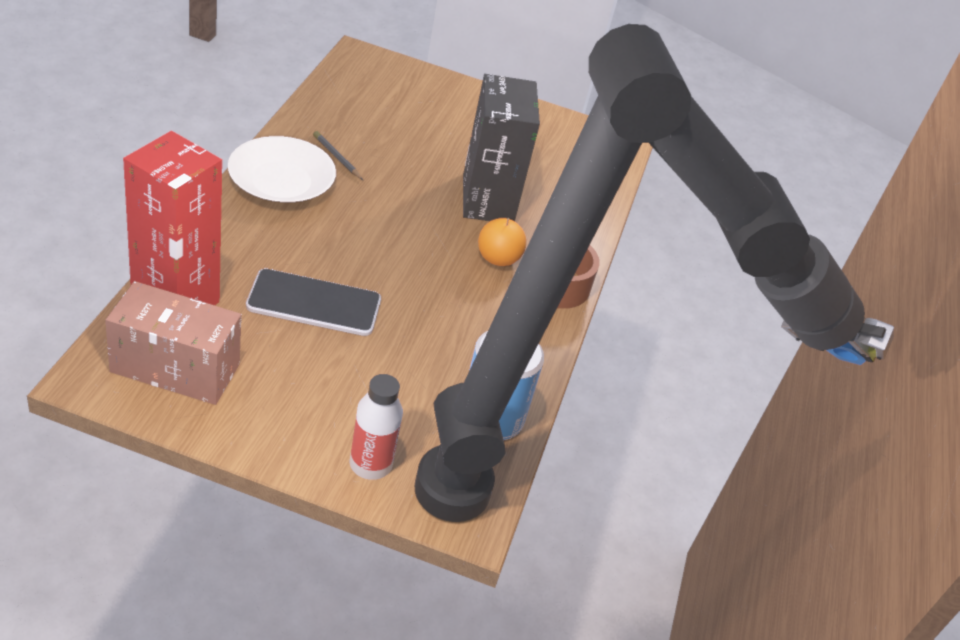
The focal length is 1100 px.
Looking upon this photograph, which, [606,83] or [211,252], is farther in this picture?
[211,252]

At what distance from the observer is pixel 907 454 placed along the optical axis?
3.679ft

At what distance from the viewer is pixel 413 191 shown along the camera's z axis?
1.50 m

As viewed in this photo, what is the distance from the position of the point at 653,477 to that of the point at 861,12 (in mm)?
1953

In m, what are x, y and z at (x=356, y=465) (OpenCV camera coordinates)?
(-0.128, 0.150, 1.137)

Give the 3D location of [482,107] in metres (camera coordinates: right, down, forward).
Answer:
(0.003, -0.271, 1.403)

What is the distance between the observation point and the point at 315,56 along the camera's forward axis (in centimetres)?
343.7

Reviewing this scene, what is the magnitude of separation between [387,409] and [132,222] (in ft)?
1.15

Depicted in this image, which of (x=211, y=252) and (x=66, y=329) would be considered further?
(x=66, y=329)

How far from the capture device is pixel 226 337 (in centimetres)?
114.0

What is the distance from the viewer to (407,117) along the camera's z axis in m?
1.62

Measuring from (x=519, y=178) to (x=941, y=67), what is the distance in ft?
8.47

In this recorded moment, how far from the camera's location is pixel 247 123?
10.259 feet

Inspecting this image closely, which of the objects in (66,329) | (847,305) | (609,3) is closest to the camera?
(847,305)

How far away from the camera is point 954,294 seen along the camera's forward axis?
1.15m

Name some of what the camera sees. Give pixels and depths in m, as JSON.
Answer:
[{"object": "box", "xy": [500, 148], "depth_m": 1.400}, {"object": "bottle", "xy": [377, 428], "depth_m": 1.087}]

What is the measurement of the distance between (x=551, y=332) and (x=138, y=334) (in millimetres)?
491

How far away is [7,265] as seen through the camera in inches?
101.14
